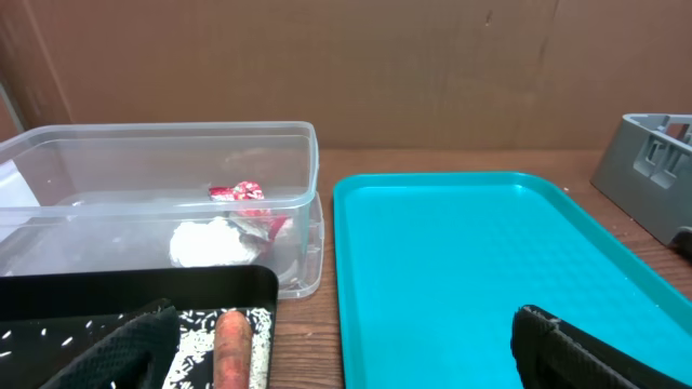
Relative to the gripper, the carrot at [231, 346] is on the left.
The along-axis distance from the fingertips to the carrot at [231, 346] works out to 10.1 centimetres.
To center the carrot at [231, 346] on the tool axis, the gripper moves 8.0 centimetres to the left and 13.0 centimetres down.
